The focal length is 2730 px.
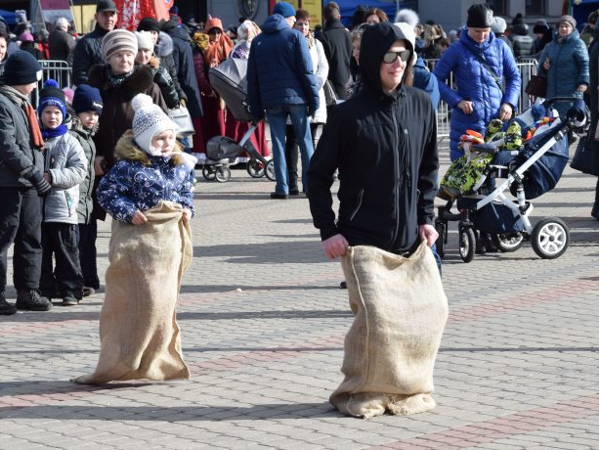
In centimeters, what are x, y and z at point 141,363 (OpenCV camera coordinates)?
(-81, 71, 1398)

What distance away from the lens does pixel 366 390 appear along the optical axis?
12534 mm

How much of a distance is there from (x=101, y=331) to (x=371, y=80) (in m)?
2.17

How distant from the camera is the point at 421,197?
1328cm

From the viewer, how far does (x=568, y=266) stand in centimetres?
2136

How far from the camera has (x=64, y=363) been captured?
15.3 m

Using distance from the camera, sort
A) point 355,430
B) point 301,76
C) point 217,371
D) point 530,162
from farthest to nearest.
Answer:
point 301,76 → point 530,162 → point 217,371 → point 355,430

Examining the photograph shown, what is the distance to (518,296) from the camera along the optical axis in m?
18.8

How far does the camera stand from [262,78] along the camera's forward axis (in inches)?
1148

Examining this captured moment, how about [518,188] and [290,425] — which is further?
[518,188]

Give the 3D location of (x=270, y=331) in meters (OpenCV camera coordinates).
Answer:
(-0.18, 0.65, 16.83)

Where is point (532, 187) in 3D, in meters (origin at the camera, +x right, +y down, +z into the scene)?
(1.90, -0.31, 22.23)

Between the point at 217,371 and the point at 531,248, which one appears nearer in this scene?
the point at 217,371

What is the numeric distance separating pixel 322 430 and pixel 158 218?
83.5 inches

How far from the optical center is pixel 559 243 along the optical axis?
871 inches

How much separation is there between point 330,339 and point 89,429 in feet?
13.1

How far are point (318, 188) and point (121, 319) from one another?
4.72ft

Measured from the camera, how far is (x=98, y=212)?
19549 mm

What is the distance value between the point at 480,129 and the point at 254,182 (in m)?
11.2

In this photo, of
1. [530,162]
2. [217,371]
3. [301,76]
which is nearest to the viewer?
[217,371]

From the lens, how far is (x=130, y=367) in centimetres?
1379

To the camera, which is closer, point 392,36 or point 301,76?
point 392,36

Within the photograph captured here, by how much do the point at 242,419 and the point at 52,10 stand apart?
3657 centimetres
